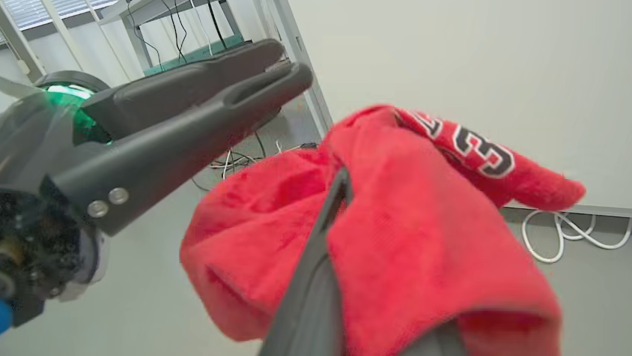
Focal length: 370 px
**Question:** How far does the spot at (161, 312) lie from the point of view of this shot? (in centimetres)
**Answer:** 102.0

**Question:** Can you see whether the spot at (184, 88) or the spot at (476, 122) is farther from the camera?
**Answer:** spot at (476, 122)

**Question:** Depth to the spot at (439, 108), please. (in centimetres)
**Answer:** 72.8

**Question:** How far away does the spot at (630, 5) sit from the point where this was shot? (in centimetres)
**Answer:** 43.9

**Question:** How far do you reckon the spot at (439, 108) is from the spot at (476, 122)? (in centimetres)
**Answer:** 8.2

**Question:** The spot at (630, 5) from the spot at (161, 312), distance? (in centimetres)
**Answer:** 118.3

